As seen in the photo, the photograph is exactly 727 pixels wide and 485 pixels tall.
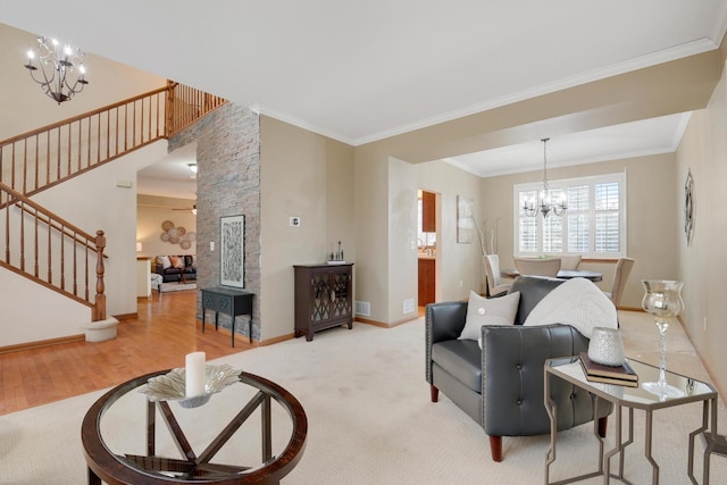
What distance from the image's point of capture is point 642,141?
516cm

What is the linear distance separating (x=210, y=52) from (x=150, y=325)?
3871 mm

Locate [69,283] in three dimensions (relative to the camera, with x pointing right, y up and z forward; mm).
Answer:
(-4060, -565, 4664)

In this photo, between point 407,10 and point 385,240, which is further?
point 385,240

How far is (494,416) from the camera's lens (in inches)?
68.2

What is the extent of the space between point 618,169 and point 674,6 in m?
4.55

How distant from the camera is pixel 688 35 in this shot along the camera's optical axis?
246 cm

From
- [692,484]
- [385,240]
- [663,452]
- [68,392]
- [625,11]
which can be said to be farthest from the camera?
[385,240]

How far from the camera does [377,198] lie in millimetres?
4727

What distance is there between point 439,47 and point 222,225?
3.30 meters

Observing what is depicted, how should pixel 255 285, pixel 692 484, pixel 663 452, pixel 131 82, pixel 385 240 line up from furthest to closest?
pixel 131 82
pixel 385 240
pixel 255 285
pixel 663 452
pixel 692 484

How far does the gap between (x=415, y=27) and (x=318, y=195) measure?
2.47 meters

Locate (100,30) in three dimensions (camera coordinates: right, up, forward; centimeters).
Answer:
(-187, 151, 240)

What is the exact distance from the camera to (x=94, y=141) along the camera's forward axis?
18.2 ft

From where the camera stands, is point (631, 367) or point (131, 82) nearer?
point (631, 367)

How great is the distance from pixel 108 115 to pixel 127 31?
3.70 m

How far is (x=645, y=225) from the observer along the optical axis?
5.65 metres

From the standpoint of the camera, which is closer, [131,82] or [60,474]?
[60,474]

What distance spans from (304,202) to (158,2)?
2.45m

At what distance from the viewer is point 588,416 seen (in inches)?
72.9

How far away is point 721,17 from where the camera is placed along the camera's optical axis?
7.32 ft

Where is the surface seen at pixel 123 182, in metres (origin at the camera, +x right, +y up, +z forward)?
(-3.73, 0.93, 5.23)

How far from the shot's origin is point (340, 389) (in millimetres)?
2650
